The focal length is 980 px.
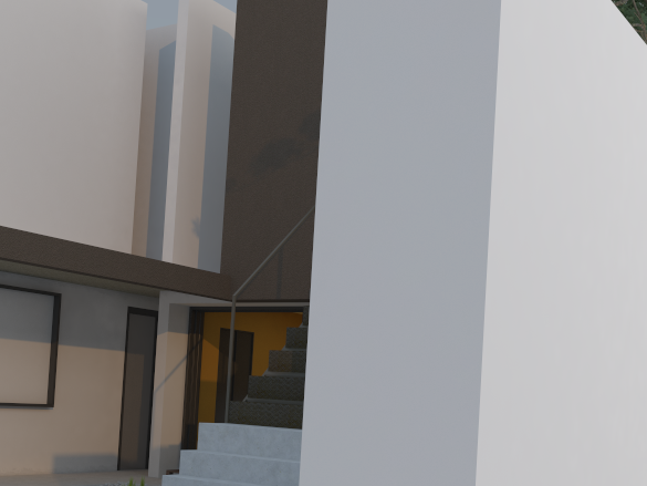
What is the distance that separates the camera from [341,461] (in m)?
2.40

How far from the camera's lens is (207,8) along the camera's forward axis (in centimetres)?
1224

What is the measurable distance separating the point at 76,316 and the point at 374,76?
9.31 metres

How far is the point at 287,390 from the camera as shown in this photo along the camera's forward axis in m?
7.87

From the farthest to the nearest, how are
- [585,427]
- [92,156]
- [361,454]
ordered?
[92,156], [585,427], [361,454]

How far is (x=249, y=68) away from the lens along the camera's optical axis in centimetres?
1087

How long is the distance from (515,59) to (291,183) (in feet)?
26.0

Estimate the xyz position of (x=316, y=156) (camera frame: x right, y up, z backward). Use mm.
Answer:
(-71, 873, -10196)

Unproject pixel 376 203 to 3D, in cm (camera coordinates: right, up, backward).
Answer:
(13, 10, -247)

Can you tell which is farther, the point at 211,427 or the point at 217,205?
the point at 217,205

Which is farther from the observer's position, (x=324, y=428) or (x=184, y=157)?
(x=184, y=157)

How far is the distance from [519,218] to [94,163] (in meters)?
9.76

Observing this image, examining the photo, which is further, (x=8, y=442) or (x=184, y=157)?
(x=184, y=157)

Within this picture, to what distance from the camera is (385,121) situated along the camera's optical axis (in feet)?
8.17

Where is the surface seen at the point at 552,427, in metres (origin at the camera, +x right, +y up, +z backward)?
(0.62, -0.50, -2.63)

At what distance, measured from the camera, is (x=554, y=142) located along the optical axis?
2.67m

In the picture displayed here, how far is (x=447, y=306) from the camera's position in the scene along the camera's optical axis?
91.1 inches

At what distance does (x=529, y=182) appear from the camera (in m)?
2.50

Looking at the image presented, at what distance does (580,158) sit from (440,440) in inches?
39.8

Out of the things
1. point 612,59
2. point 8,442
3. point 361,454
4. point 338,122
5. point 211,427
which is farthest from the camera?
point 8,442

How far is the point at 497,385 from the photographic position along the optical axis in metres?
2.31

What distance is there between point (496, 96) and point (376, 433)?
2.77ft

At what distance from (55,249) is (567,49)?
21.3ft
